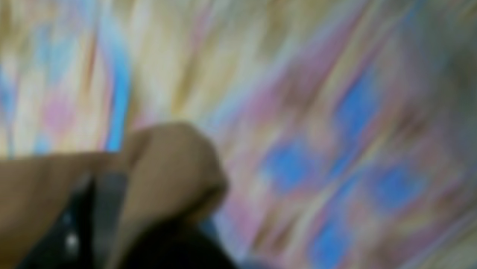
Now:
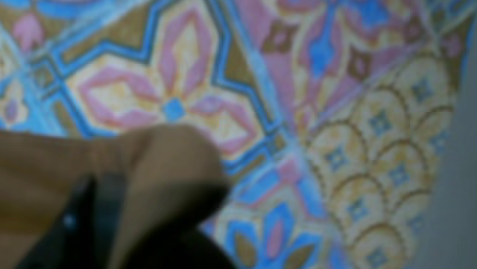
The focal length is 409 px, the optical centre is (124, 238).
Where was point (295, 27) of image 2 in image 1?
[294, 219]
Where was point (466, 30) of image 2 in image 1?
out of view
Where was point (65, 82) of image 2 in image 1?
out of view
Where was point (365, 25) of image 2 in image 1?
[392, 204]
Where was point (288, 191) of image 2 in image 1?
out of view
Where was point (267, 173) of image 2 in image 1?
out of view
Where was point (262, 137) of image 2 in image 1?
out of view
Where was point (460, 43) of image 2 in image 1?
out of view
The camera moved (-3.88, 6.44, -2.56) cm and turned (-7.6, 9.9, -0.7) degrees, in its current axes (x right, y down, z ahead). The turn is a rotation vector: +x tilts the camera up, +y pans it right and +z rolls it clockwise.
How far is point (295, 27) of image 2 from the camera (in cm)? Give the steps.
Match in image 1: (294, 219)
Lens distortion: small
Without the rotation = (294, 219) rotated by (7.6, -9.9, 0.7) degrees = (218, 168)
Parallax in y = 168 - 27 = 141 px
Pixels from centre = 168 - 238 = -70 px
Depth = (focal length * move down - pixels from centre * move ahead) / parallax = (409 * 6.44 - (-70) * (-2.56)) / 141 = (2633.96 - 179.2) / 141 = 2454.76 / 141 = 17.4 cm
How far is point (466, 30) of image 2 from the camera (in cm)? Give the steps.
Match in image 1: out of view, so can't triangulate
Estimated depth ≈ 20.1 cm
